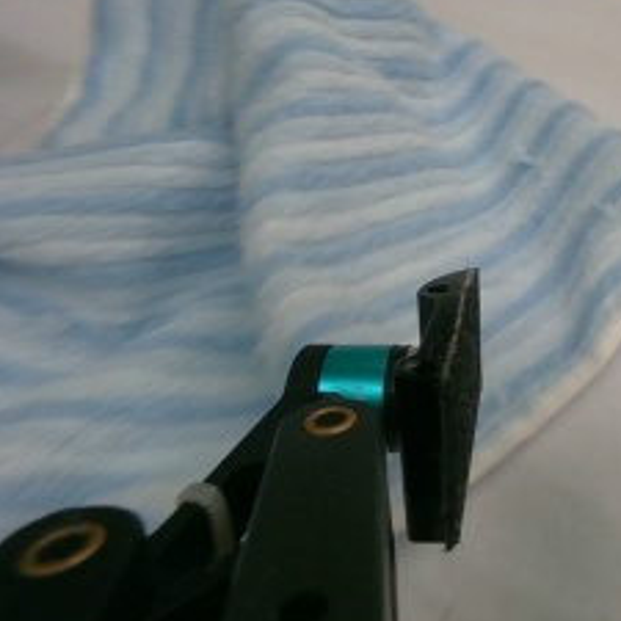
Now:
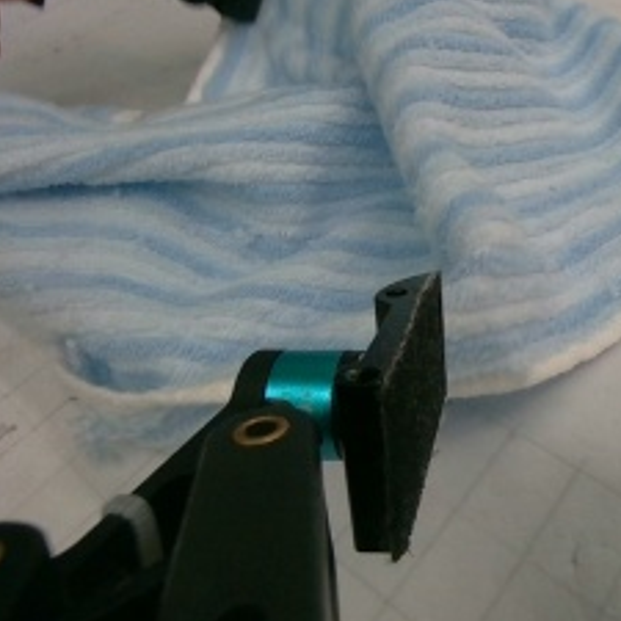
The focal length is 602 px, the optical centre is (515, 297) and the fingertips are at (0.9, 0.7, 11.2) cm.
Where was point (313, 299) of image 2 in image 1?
[136, 413]
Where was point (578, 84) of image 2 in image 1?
[467, 133]
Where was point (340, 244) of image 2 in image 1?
[179, 340]
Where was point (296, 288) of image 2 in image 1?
[113, 401]
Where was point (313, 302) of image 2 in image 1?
[136, 416]
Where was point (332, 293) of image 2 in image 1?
[163, 404]
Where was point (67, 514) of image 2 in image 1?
out of view
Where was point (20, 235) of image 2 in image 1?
out of view
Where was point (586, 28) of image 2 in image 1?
[477, 71]
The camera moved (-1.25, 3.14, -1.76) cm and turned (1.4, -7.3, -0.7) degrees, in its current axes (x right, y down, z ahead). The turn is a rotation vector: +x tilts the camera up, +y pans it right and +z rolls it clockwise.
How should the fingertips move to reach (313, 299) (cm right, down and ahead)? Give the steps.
In image 1: (136, 413)
Lens distortion: small
Without the rotation = (136, 413) rotated by (-1.4, 7.3, 0.7) degrees = (233, 416)
Disparity in y = 416 − 299 = 117 px
Pixels from centre = 416 − 297 = 119 px
Depth = (focal length × move down − pixels from centre × move ahead) ÷ disparity = (602 × 3.14 − 119 × (-1.76)) ÷ 117 = (1890.28 − (-209.44)) ÷ 117 = 2099.72 ÷ 117 = 17.9 cm
Right of the camera = (x − centre x) × depth ÷ focal length = (313 − 515) × 17.9 ÷ 602 = -6.0 cm
Down from the camera = (y − centre y) × depth ÷ focal length = (299 − 297) × 17.9 ÷ 602 = 0.1 cm
Offset = (right, down, depth) − fingertips = (-6.0, 0.1, 17.9) − (0.9, 0.7, 11.2) = (-6.9, -0.6, 6.7) cm
Would the fingertips close on that exact spot? no
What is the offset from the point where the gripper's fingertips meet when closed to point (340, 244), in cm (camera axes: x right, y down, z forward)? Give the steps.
In image 1: (179, 340)
Lens distortion: small
Without the rotation = (179, 340) rotated by (-1.4, 7.3, 0.7) degrees = (272, 348)
Disparity in y = 348 − 244 = 104 px
Pixels from centre = 348 − 297 = 51 px
Depth = (focal length × move down − pixels from centre × move ahead) ÷ disparity = (602 × 3.14 − 51 × (-1.76)) ÷ 104 = (1890.28 − (-89.76)) ÷ 104 = 1980.04 ÷ 104 = 19.0 cm
Right of the camera = (x − centre x) × depth ÷ focal length = (340 − 515) × 19.0 ÷ 602 = -5.5 cm
Down from the camera = (y − centre y) × depth ÷ focal length = (244 − 297) × 19.0 ÷ 602 = -1.7 cm
Offset = (right, down, depth) − fingertips = (-5.5, -1.7, 19.0) − (0.9, 0.7, 11.2) = (-6.4, -2.4, 7.8) cm
Would the fingertips close on that exact spot? no
